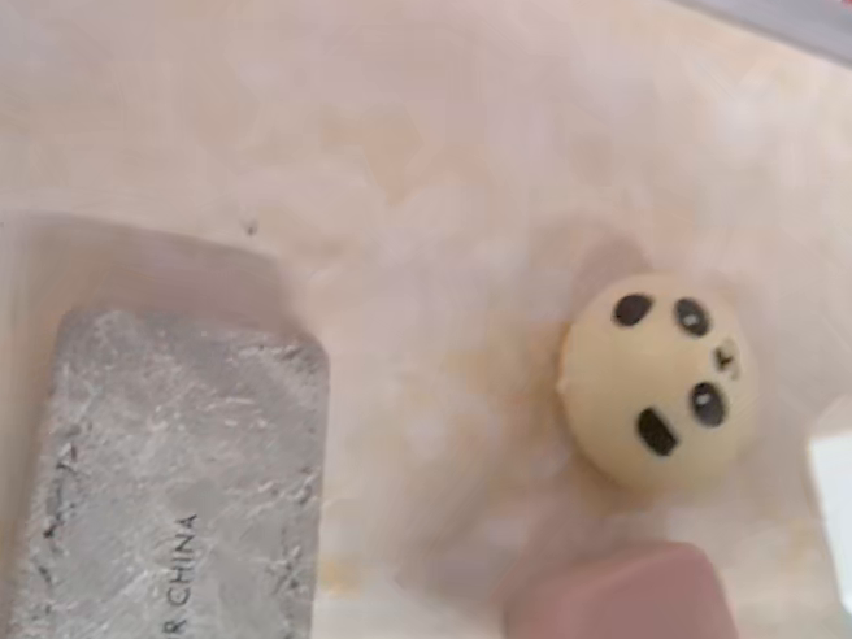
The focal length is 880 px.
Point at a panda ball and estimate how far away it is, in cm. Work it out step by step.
Location: (657, 373)
Edge pixels: (565, 415), (746, 353)
Apparent size = sqrt((746 - 565)**2 + (415 - 353)**2) = 191 px
True size ~ 6.0 cm
Depth = focal length * true size / apparent size = 880 * 6.0 / 191 = 27.6 cm
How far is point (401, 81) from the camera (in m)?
0.301
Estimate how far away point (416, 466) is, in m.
0.268
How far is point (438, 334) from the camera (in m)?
0.283
